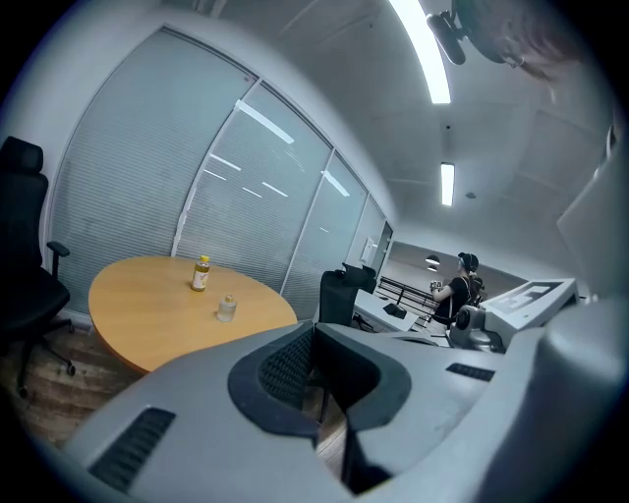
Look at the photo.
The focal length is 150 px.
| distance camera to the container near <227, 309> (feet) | 1.6 |
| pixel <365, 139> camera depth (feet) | 6.4 |
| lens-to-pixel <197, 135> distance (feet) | 2.3 |
